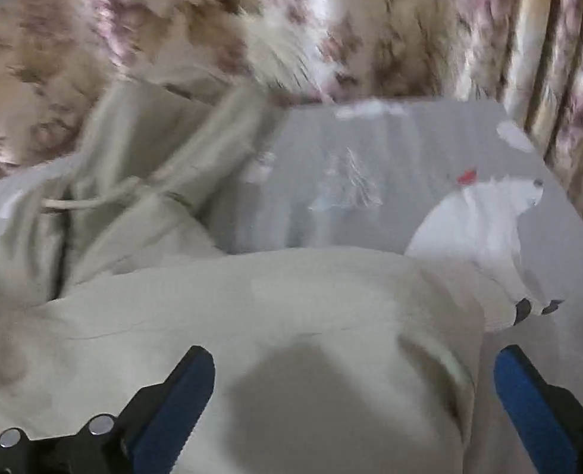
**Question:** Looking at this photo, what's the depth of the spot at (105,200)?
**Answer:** 25.5cm

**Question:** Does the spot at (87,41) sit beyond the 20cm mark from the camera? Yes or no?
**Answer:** yes

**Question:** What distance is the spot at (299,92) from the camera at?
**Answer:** 45.3cm

